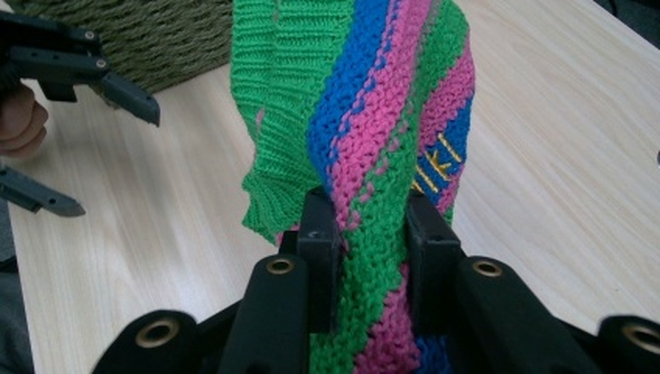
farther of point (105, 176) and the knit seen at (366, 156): point (105, 176)
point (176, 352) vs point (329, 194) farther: point (329, 194)
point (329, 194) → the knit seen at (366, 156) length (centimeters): 1.4
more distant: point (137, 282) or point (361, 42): point (137, 282)
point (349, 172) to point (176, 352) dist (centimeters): 5.3
